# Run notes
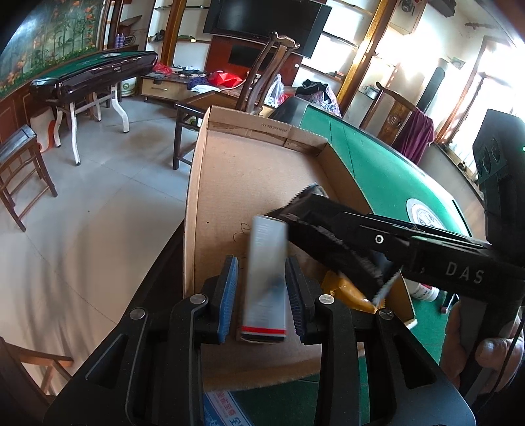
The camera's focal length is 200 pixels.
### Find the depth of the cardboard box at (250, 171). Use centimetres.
23.8 centimetres

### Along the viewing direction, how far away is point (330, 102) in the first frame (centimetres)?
158.5 centimetres

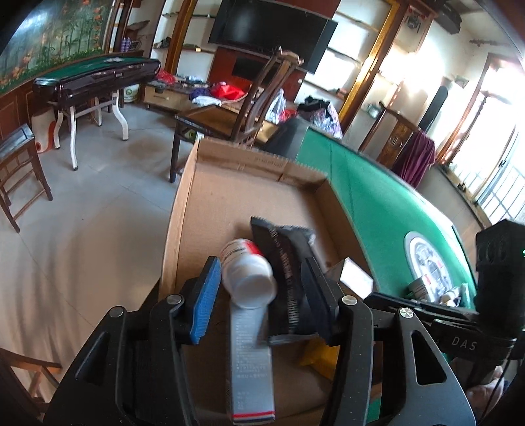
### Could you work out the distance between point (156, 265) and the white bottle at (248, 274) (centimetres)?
95.2 centimetres

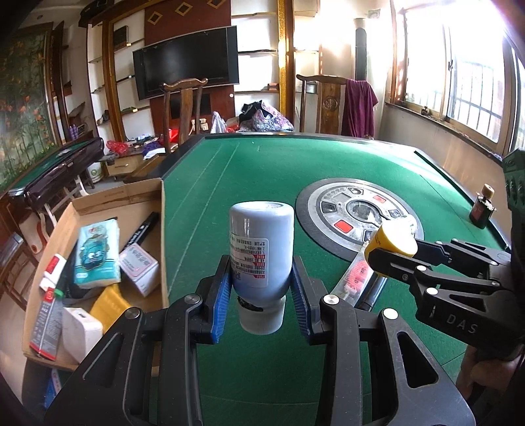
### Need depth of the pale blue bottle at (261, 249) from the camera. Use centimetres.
9.4 centimetres

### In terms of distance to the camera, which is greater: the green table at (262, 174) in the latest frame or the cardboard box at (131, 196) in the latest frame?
The green table

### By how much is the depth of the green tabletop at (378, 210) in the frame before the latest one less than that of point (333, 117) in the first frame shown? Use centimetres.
21.6 centimetres

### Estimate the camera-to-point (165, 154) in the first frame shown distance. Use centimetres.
137.9 centimetres

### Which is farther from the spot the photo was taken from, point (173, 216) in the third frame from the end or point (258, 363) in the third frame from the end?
Point (173, 216) in the third frame from the end

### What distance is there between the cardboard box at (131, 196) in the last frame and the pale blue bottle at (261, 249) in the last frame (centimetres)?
31.8 centimetres

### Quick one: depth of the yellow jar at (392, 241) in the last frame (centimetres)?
12.9 centimetres

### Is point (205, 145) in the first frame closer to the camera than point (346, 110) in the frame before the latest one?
Yes

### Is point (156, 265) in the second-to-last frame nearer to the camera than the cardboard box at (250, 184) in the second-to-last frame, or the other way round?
The cardboard box at (250, 184) in the second-to-last frame

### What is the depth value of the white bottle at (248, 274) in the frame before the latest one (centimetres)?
11.5 centimetres

